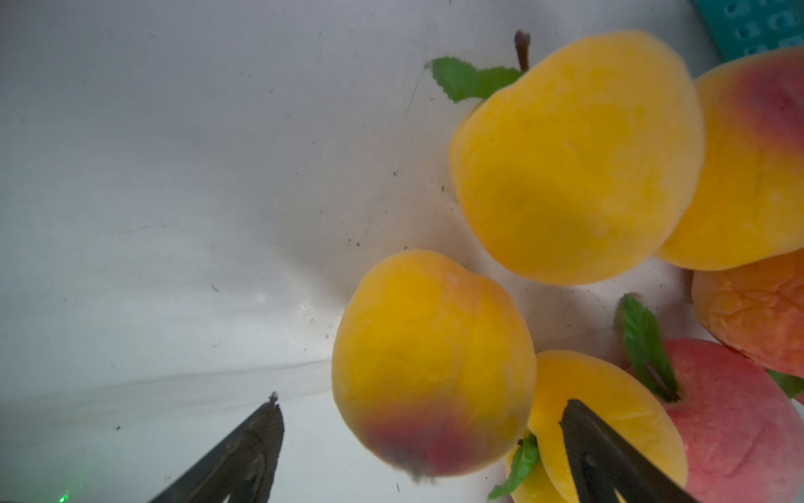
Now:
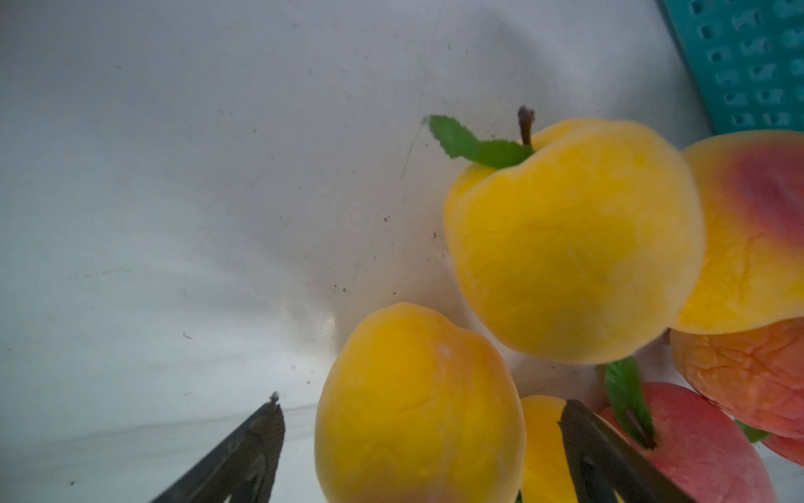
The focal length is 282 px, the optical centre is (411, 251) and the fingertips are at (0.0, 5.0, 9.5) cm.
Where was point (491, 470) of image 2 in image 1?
[499, 380]
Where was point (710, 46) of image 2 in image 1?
out of view
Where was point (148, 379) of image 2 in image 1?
[181, 330]
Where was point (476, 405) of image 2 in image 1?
[483, 324]
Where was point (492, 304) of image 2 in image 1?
[493, 218]
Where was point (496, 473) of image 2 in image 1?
[505, 386]
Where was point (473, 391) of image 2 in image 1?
[481, 313]
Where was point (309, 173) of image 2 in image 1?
[321, 129]
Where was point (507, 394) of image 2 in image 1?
[516, 320]
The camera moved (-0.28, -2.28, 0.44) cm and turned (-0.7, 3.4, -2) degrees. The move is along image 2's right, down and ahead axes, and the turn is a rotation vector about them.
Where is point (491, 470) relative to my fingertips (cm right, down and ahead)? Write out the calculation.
Match in image 1: (499, 380)
Lens distortion: small
With the camera's turn undone = (499, 380) rotated by (0.7, -3.4, 2) degrees = (476, 376)
Parallax in y = 376 − 470 = -94 px
Pixels from centre = 376 − 251 = 125 px
Depth = (focal length × move down − pixels from centre × move ahead) / parallax = (282 × (-2.28) − 125 × 0.44) / (-94) = (-642.96 − 55) / (-94) = -697.96 / (-94) = 7.4 cm
Right of the camera ≈ 2.1 cm
Down from the camera ≈ 5.4 cm
From the fingertips = (right, down, depth) − fingertips = (2.1, 5.4, 7.4) − (0.0, 5.0, 9.5) = (2.1, 0.4, -2.1) cm
Between the fingers? maybe
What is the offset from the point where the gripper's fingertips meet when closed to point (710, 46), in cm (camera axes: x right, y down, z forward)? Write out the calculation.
Match in image 1: out of view, so can't triangulate
Depth by eye ≈ 12.0 cm
Right of the camera ≈ 12.7 cm
Down from the camera ≈ -8.2 cm
From the fingertips = (right, down, depth) − fingertips = (12.7, -8.2, 12.0) − (0.0, 5.0, 9.5) = (12.7, -13.2, 2.5) cm
Between the fingers? no
